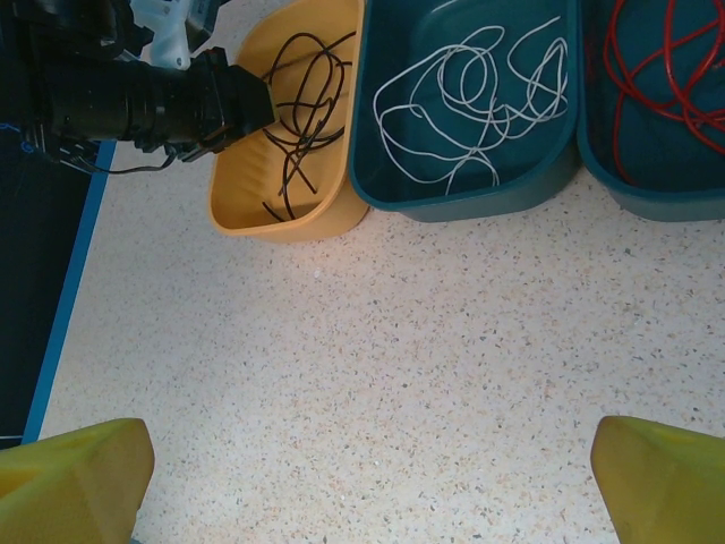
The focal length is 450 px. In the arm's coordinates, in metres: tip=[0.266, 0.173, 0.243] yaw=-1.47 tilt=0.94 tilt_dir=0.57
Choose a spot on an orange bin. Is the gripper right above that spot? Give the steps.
Orange bin: at (247, 170)
Where the gripper would land: (560, 436)
Error right in the image ≈ -0.264 m
Error up in the image ≈ 0.264 m
Image right, in the arm's axes = (cos(yaw), sin(yaw)) = (cos(-1.47), sin(-1.47)) = (0.101, -0.995)
Image up, in the arm's axes = (-sin(yaw), cos(yaw)) = (0.995, 0.101)
Move = error right · image right + error up · image up = -0.264 · (0.101, -0.995) + 0.264 · (0.995, 0.101) = (0.236, 0.289) m
Target = tip + move = (0.266, 0.173) + (0.236, 0.289) = (0.502, 0.462) m
Distance to move = √(0.236² + 0.289²) = 0.373 m
Lined up (within 0.02 m)? 0.373 ≥ 0.02, so no
